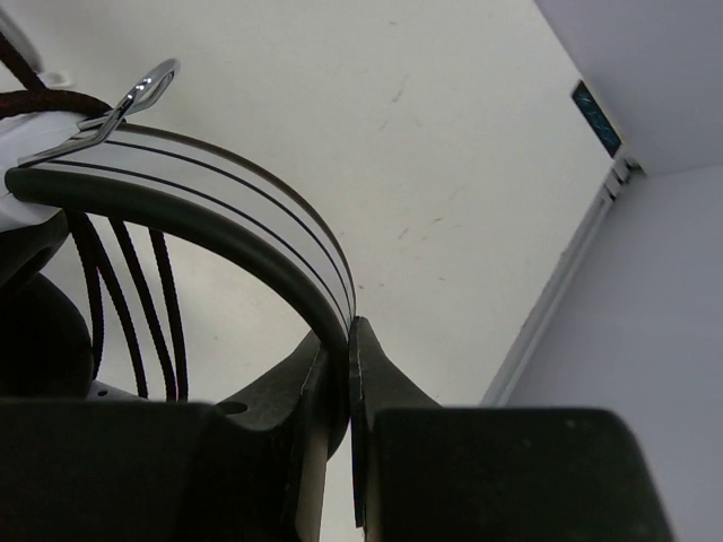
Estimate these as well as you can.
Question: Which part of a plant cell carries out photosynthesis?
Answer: The chloroplast

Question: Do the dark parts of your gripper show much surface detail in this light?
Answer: No, they're mostly in shadow

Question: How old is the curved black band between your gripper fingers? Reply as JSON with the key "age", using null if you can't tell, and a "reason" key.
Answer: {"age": null, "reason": "The photo can't show how old it is."}

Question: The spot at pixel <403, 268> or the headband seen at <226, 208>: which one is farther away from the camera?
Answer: The spot at pixel <403, 268>.

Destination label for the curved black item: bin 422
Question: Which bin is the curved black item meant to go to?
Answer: Bin 422

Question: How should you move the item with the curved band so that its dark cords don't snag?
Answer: Slowly, keeping the cords clear

